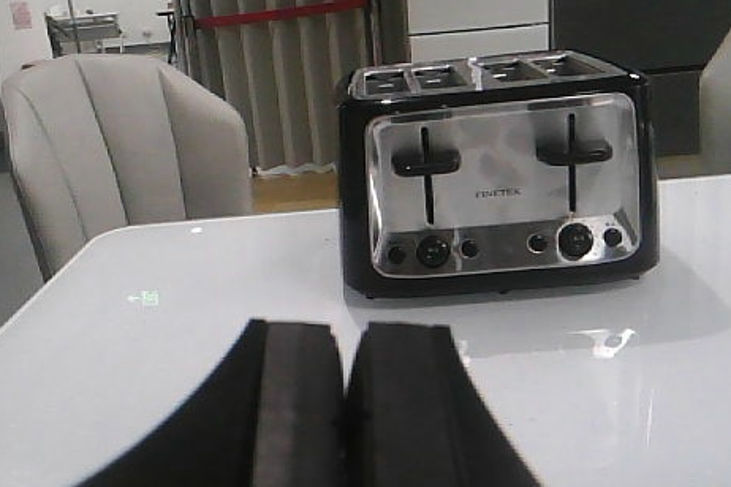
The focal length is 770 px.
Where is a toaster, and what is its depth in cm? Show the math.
Location: (497, 173)
Edges: (339, 185), (653, 161)
Apparent span = √((653 − 339)² + (185 − 161)²) = 315 px
True span ≈ 24.7 cm
Depth = focal length × true span / apparent span = 770 × 24.7 / 315 = 60.4 cm
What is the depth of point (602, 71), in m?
0.651
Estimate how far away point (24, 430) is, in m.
0.519
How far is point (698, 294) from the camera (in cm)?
62.1
